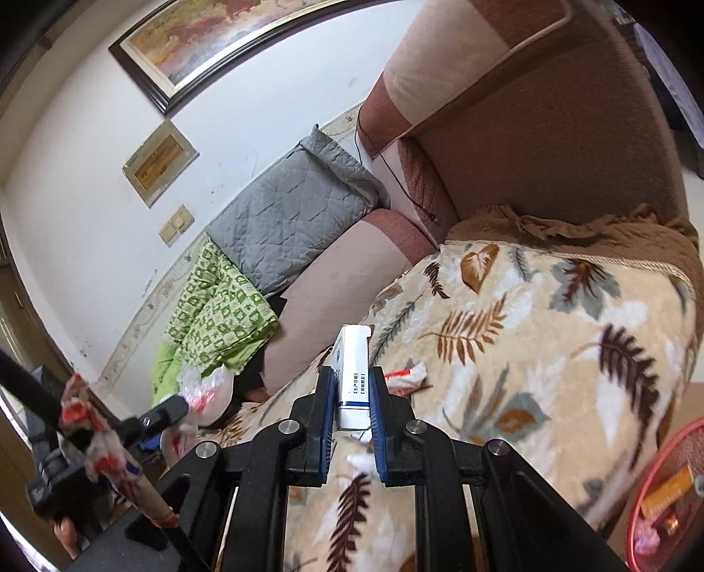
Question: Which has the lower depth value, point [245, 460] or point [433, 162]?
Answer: point [245, 460]

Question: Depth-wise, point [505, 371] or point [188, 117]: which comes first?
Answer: point [505, 371]

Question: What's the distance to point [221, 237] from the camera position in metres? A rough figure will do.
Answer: 0.87 m

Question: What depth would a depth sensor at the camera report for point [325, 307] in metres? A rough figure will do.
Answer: 0.82 m

